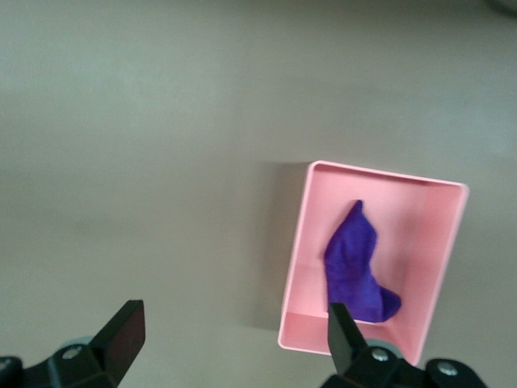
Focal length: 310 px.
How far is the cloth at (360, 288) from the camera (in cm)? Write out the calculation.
Physical span ≈ 19.3 cm
Opposite edges: (338, 228), (372, 321)
Span in the image = √((372 - 338)² + (321 - 228)²) = 99 px
Distance = focal length · physical span / span in the image = 310 · 19.3 / 99 = 60.4 cm
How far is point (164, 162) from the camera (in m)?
0.57
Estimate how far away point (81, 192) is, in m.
0.59
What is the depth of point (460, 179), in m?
0.57
